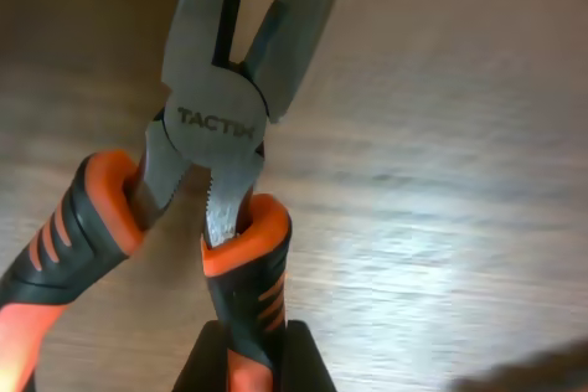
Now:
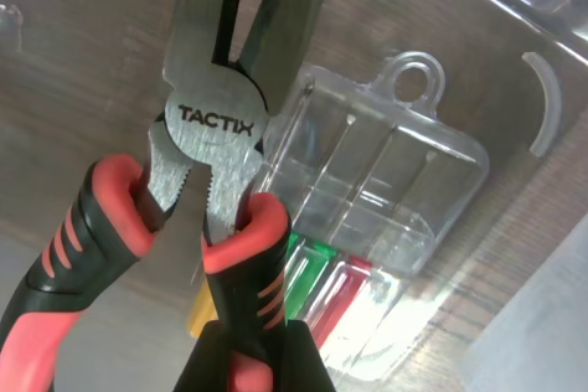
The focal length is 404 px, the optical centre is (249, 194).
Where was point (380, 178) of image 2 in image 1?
out of view
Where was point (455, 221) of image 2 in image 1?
out of view
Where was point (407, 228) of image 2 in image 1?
out of view
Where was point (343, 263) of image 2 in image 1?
out of view
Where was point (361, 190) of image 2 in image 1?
out of view
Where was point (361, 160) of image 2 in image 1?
out of view
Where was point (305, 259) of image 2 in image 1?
out of view
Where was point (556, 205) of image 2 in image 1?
out of view
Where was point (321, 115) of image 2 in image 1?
out of view
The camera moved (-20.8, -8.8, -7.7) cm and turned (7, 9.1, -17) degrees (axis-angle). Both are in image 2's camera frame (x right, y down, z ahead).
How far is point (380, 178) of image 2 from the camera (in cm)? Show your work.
Match in image 1: out of view, so can't triangulate
Estimated depth ≈ 15.9 cm
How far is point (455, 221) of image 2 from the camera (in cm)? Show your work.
Match in image 1: out of view, so can't triangulate
Estimated depth ≈ 16.5 cm
